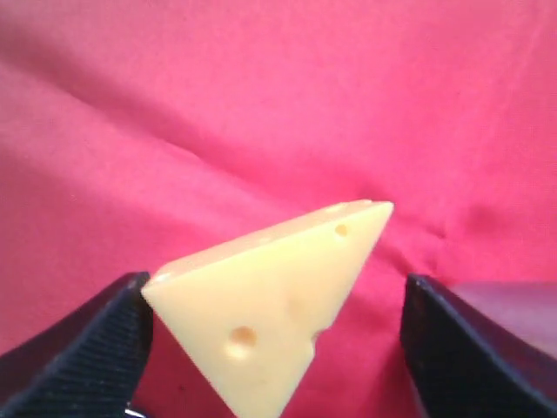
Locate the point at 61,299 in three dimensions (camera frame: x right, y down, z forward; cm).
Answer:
(-6.6, 3.3, 13.2)

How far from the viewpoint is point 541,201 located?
15.7cm

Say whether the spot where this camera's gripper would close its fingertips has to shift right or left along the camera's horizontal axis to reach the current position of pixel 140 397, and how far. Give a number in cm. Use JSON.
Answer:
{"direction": "left", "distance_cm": 3.3}

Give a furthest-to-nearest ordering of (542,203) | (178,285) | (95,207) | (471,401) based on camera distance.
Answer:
(542,203), (95,207), (178,285), (471,401)

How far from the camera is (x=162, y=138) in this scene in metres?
0.138

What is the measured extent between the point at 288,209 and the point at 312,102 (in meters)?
0.037

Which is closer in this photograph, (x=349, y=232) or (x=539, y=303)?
(x=349, y=232)

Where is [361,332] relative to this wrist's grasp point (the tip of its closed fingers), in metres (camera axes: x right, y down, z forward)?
(0.027, 0.017, 0.027)

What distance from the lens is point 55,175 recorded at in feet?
0.437

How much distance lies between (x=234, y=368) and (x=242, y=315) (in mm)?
14

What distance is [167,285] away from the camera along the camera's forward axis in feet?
0.321

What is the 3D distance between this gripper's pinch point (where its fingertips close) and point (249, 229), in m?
0.030

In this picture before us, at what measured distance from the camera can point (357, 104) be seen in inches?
5.82

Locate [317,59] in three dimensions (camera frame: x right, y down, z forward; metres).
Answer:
(0.014, -0.044, 0.146)

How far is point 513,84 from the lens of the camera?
15.7 cm

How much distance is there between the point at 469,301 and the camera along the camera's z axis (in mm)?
150

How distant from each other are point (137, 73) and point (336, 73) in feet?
0.215

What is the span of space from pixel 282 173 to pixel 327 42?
4.8cm

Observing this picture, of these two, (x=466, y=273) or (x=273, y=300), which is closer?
(x=273, y=300)

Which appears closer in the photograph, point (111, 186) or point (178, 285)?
point (178, 285)

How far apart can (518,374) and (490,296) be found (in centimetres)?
8.7

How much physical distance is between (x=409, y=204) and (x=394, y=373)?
5.8 centimetres

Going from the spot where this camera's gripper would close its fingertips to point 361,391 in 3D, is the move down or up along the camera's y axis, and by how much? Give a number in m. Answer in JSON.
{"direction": "down", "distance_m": 0.036}

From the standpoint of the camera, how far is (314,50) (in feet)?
0.480

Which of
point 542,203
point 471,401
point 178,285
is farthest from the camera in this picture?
point 542,203

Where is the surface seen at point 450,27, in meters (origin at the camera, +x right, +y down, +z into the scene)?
(0.062, -0.058, 0.154)

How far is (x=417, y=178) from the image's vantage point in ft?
0.493
